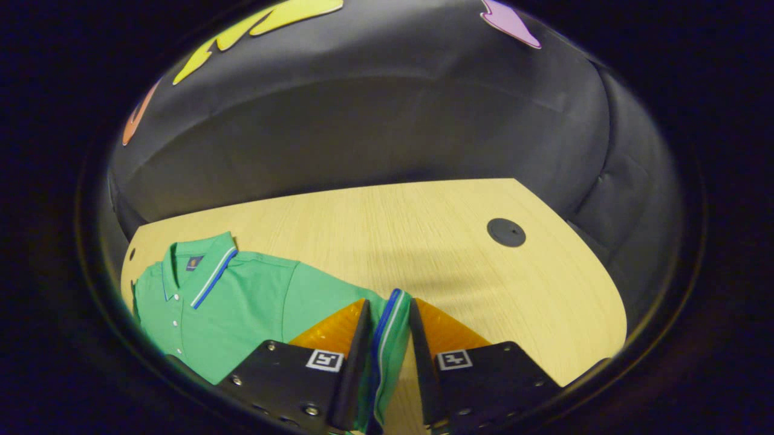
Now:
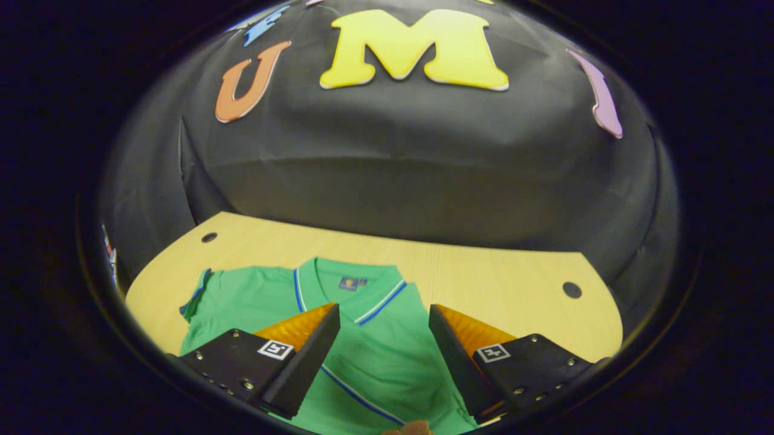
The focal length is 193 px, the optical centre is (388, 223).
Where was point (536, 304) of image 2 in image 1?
[424, 261]
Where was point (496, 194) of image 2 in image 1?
[335, 111]
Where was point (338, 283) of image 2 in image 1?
[186, 265]
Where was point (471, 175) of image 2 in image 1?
[292, 98]
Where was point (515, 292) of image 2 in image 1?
[381, 243]
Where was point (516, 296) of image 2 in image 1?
[382, 250]
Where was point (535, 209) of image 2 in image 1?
[411, 120]
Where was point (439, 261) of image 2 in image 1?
[277, 215]
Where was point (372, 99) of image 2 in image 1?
out of view
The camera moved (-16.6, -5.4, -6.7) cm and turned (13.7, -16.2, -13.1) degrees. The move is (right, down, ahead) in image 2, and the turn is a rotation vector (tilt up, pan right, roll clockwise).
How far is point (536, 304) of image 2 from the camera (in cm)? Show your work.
In image 1: (424, 261)
Lens distortion: too large to triangulate
Estimated depth ≈ 20.8 cm
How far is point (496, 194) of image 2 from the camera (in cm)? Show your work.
In image 1: (335, 111)
Lens distortion: too large to triangulate
Estimated depth ≈ 30.8 cm
